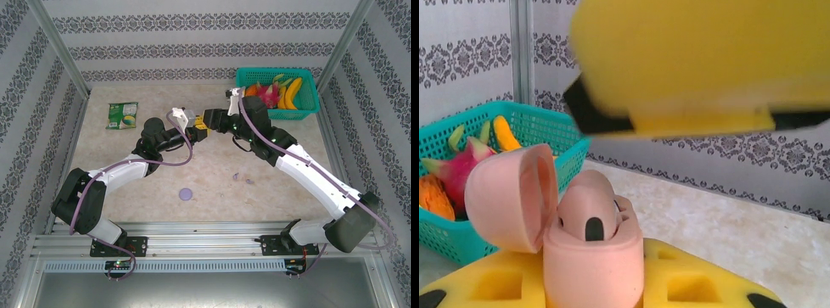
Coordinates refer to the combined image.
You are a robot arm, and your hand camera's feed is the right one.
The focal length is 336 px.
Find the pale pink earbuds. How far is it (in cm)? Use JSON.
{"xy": [591, 218], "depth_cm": 6.2}
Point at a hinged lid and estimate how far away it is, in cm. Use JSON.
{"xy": [510, 196], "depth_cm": 6.1}
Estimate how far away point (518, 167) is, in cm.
6.4
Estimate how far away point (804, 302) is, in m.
0.406
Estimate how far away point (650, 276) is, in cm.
6.7
